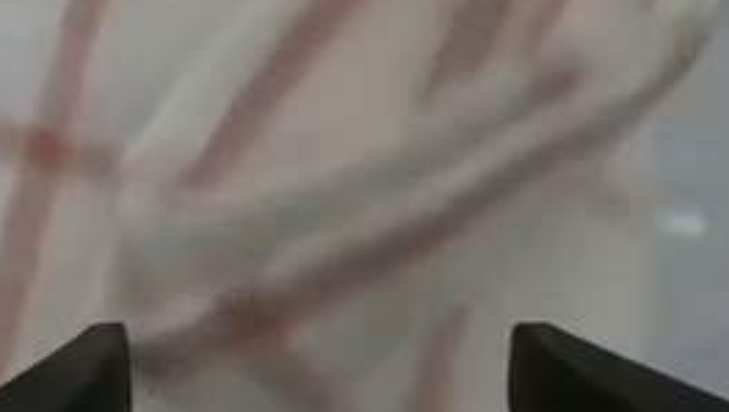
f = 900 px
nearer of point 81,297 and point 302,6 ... point 81,297
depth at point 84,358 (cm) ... 9
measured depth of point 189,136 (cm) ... 16
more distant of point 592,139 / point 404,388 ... point 592,139
